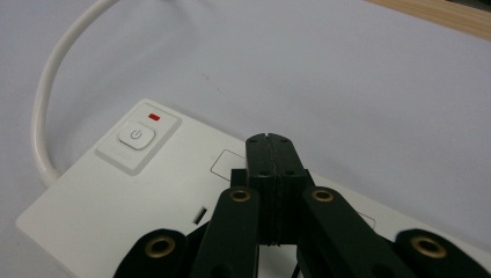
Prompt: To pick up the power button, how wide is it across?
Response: 0.5 inches

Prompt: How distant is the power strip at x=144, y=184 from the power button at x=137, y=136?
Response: 1.1 inches

